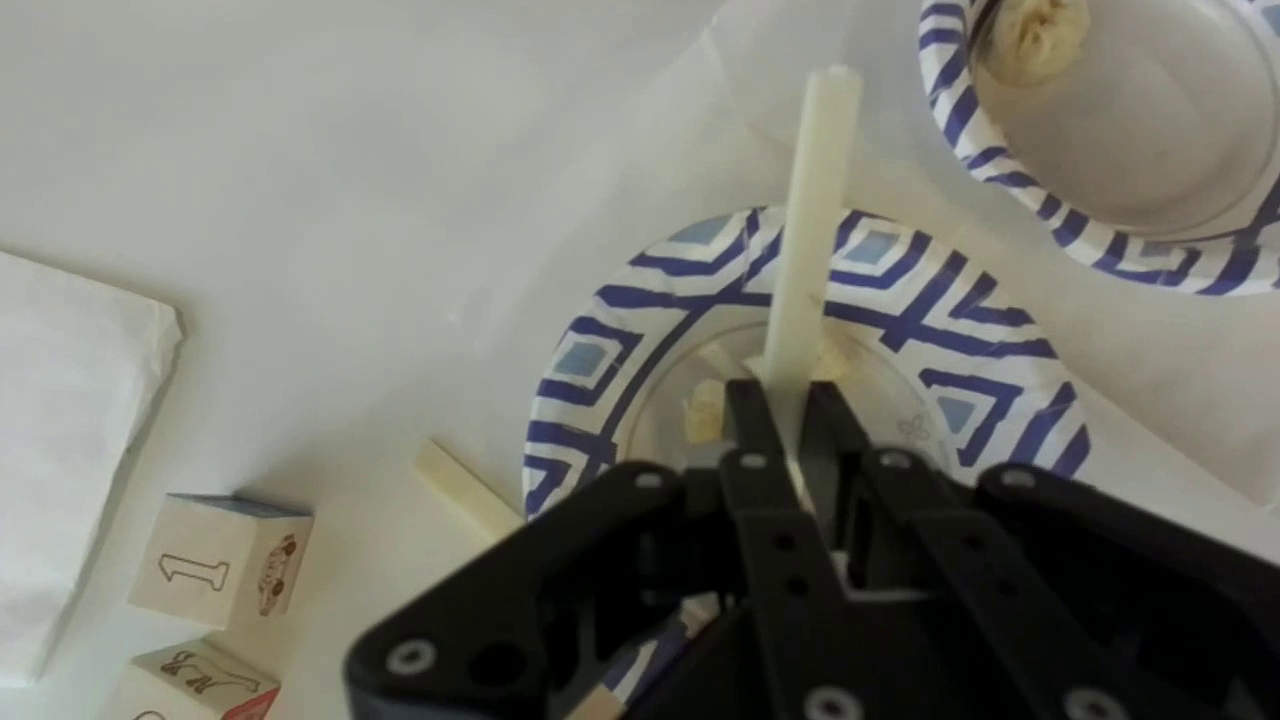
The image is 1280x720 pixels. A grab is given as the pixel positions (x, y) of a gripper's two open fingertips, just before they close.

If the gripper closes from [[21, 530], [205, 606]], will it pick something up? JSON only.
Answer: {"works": false, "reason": "finger_hits_object"}

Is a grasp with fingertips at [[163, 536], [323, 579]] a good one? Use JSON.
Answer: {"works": true}

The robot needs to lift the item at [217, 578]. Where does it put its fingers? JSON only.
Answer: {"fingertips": [[144, 534], [339, 595]]}

